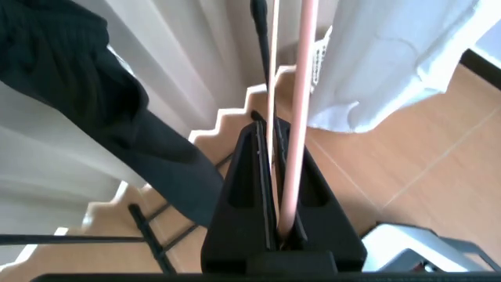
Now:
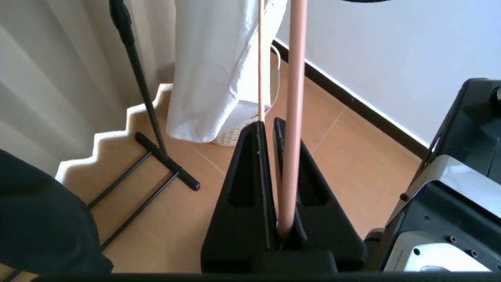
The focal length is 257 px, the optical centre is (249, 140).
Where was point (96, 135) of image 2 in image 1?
[219, 110]
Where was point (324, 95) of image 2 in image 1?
[477, 83]
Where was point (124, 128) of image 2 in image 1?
[242, 106]
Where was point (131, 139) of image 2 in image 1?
[247, 116]
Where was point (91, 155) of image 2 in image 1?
[214, 128]
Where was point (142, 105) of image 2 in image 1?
[263, 85]
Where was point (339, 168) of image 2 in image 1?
[483, 180]
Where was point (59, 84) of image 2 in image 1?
[198, 65]
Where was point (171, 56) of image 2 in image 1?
[296, 34]
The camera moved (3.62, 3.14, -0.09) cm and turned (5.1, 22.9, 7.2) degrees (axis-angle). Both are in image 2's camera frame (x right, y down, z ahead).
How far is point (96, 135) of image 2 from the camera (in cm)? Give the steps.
Same point in image 1: (219, 110)
Lens distortion: small
With the camera's turn undone = (219, 110) rotated by (-5.1, -22.9, -7.2) degrees = (101, 142)
Parallax in y = 142 − 135 = 7 px, too small to triangulate
Estimated depth ≈ 119.4 cm
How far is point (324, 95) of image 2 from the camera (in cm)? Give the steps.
Same point in image 1: (477, 83)
Lens distortion: small
With the camera's turn undone = (477, 83) rotated by (-5.1, -22.9, -7.2) degrees = (329, 100)
Parallax in x = 329 − 324 = 5 px, too small to triangulate
Estimated depth ≈ 162.8 cm
